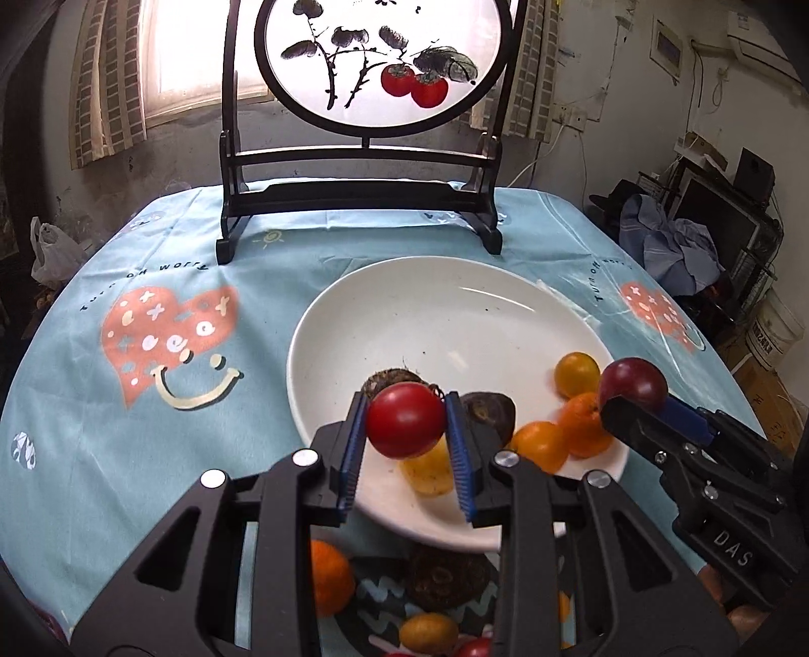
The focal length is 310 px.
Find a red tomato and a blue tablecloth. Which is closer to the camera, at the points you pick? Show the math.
Red tomato: at (405, 418), depth ≈ 10.6 cm
Blue tablecloth: at (167, 329), depth ≈ 21.9 cm
Depths: 10.6 < 21.9
Closer to the camera: red tomato
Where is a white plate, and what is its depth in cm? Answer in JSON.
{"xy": [435, 303], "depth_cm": 28.4}
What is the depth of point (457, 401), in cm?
11.4
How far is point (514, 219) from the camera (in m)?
0.49
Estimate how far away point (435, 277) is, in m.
0.29
